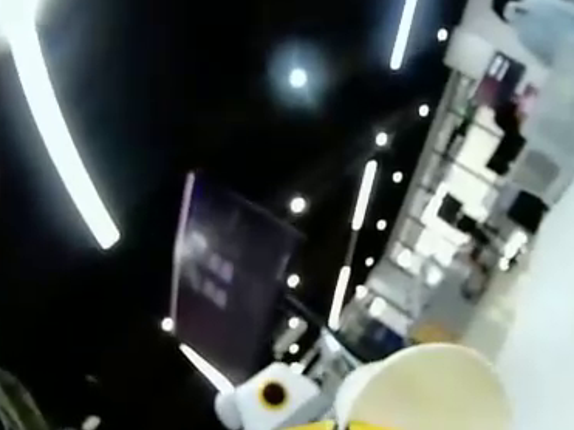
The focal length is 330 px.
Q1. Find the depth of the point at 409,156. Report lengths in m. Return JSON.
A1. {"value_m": 5.37}

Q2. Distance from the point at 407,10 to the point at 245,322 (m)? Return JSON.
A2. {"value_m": 3.41}

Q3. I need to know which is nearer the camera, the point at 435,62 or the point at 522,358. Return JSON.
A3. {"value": "point at 522,358"}

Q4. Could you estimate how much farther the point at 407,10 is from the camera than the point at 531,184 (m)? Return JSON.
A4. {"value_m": 1.14}

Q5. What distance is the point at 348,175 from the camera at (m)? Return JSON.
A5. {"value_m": 4.31}

